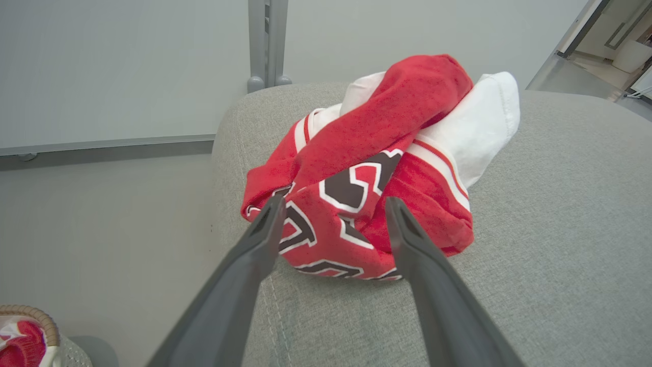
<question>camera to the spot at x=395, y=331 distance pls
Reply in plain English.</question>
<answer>Its depth is about 15.3 centimetres.</answer>
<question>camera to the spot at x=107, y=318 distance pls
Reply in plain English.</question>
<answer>Its depth is about 40.4 centimetres.</answer>
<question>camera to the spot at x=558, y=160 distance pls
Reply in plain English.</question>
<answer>Its depth is about 30.6 centimetres.</answer>
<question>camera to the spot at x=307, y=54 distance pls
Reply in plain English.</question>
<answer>Its depth is about 60.3 centimetres.</answer>
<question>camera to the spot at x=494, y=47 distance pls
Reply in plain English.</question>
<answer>Its depth is about 75.0 centimetres.</answer>
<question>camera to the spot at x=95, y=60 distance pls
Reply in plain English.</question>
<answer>Its depth is about 46.3 centimetres.</answer>
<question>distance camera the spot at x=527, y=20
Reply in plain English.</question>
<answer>I'd say 71.3 centimetres.</answer>
